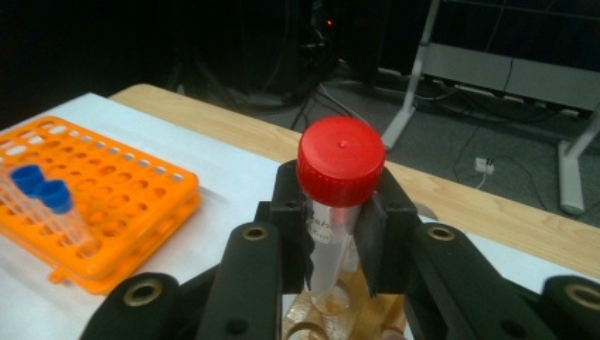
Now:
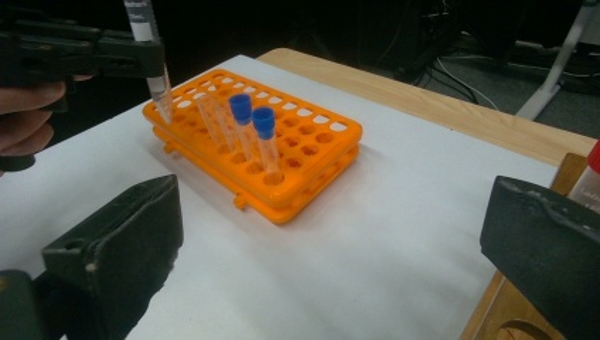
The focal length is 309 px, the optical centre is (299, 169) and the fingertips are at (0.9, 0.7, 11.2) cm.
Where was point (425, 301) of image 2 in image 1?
out of view
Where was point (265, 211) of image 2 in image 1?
[86, 284]
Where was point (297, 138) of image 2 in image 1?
[129, 194]
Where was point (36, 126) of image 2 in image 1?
out of view
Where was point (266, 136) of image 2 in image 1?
[60, 211]
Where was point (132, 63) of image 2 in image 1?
out of view
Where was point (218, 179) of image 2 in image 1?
[32, 252]
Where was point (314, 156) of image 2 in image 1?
[143, 214]
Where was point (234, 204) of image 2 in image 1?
[49, 280]
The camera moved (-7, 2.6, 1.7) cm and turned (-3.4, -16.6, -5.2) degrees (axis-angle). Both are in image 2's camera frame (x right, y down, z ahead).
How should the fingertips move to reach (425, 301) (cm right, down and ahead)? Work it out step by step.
Match in image 1: out of view, so can't triangulate
Depth ~ 22.0 cm
Right of the camera = (x - centre x) * depth / focal length = (425 - 299) * 22.0 / 309 = 9.0 cm
Down from the camera = (y - centre y) * depth / focal length = (301 - 169) * 22.0 / 309 = 9.4 cm
From the fingertips = (right, down, depth) - fingertips = (9.0, 9.4, 22.0) - (0.9, 0.7, 11.2) = (8.1, 8.7, 10.8) cm
Between the fingers? no
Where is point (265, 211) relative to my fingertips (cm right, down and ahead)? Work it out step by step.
Match in image 1: (86, 284)
Lens distortion: small
Without the rotation = (86, 284) rotated by (3.4, 16.6, 5.2) degrees = (194, 236)
Shift in x = 194 - 265 = -71 px
Pixels from centre = 194 - 299 = -105 px
Depth = (focal length * move right - pixels from centre * move ahead) / shift = (309 * (-7) - (-105) * 1.7) / (-71) = (-2163 - (-178.5)) / (-71) = -1984.5 / (-71) = 28.0 cm
Right of the camera = (x - centre x) * depth / focal length = (265 - 299) * 28.0 / 309 = -3.1 cm
Down from the camera = (y - centre y) * depth / focal length = (211 - 169) * 28.0 / 309 = 3.8 cm
From the fingertips = (right, down, depth) - fingertips = (-3.1, 3.8, 28.0) - (0.9, 0.7, 11.2) = (-4.0, 3.1, 16.8) cm
Between the fingers? no
